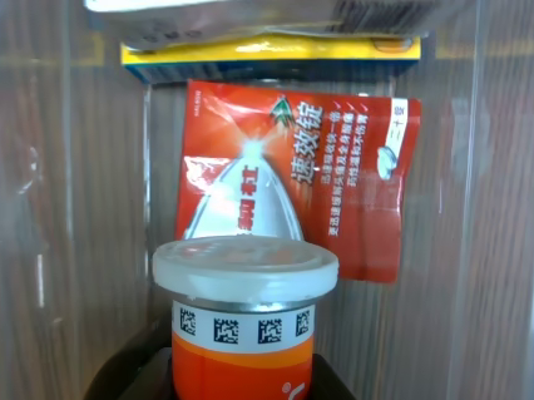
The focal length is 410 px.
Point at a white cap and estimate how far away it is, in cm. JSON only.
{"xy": [246, 271], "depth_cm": 7.1}
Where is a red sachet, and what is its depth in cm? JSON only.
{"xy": [345, 163], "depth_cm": 15.2}
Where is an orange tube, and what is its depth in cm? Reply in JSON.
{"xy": [240, 375], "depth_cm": 7.2}
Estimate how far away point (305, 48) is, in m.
0.15
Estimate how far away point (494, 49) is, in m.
0.17
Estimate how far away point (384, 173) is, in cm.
15.2
